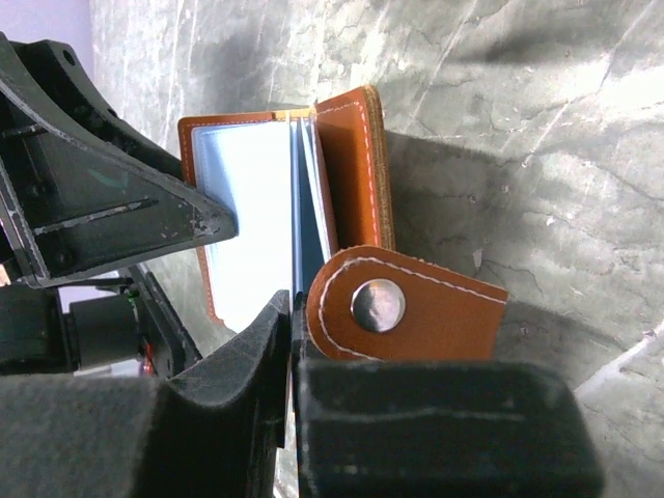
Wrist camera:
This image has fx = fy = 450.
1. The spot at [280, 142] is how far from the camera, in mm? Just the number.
160
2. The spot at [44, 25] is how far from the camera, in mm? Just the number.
511
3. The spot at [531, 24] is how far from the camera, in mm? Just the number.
97
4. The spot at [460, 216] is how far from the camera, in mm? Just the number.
119
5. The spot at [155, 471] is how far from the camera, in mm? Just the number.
35
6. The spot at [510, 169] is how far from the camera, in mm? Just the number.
105
